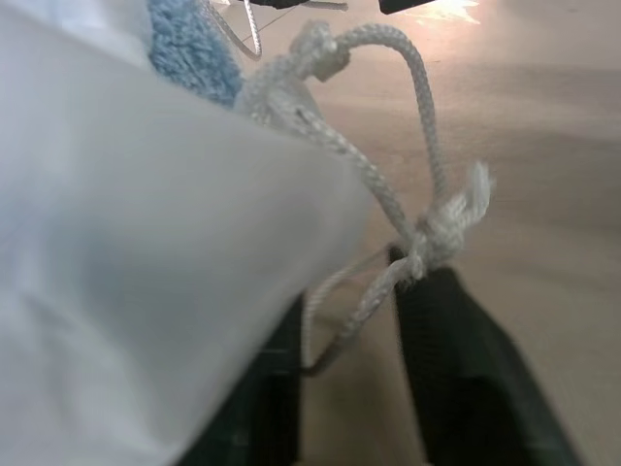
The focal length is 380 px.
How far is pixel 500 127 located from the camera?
0.174 metres

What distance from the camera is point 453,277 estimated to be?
0.252 ft

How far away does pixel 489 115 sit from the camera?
0.600ft

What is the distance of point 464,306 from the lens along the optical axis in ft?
0.241
